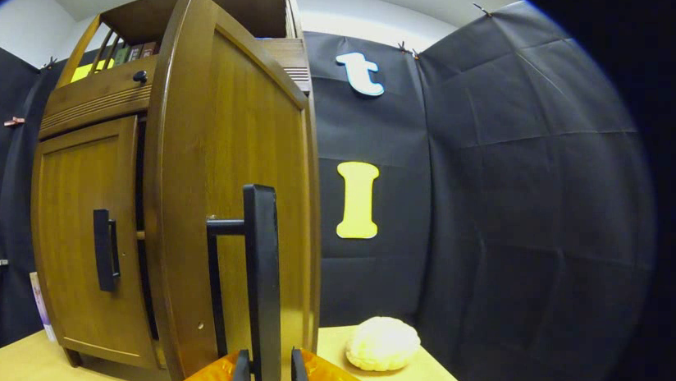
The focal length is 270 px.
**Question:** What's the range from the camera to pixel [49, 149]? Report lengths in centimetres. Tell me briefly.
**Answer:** Approximately 24.9 cm.

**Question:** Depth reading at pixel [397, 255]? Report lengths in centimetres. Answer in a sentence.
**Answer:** I'd say 92.2 cm.

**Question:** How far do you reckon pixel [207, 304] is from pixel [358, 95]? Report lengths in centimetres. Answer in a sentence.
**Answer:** They're about 99.5 cm apart.

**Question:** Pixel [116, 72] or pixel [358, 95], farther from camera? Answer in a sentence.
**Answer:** I'd go with pixel [358, 95].

